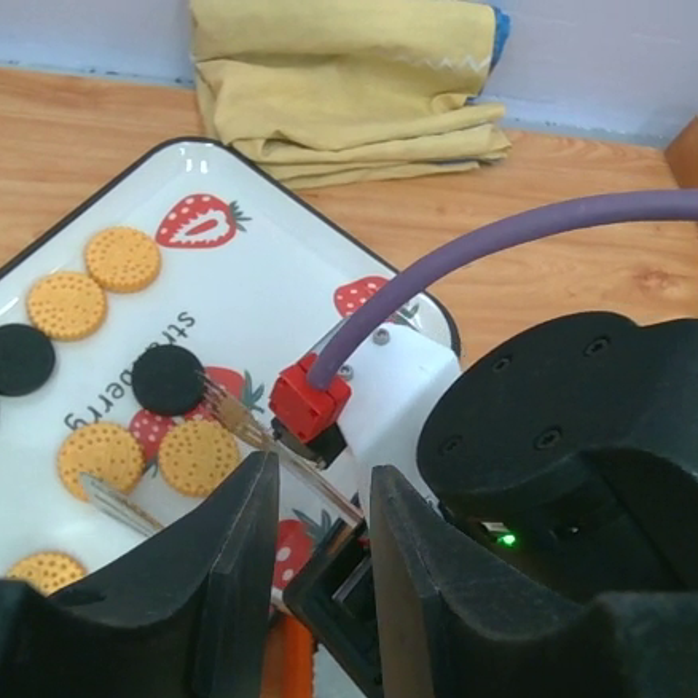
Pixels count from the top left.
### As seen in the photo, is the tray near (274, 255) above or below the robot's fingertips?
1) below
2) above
2

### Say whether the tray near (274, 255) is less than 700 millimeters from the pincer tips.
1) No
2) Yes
2

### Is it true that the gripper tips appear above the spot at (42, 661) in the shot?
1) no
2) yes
2

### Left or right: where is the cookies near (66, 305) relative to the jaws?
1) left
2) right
1

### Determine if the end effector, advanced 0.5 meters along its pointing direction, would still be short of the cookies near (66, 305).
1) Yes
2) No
2

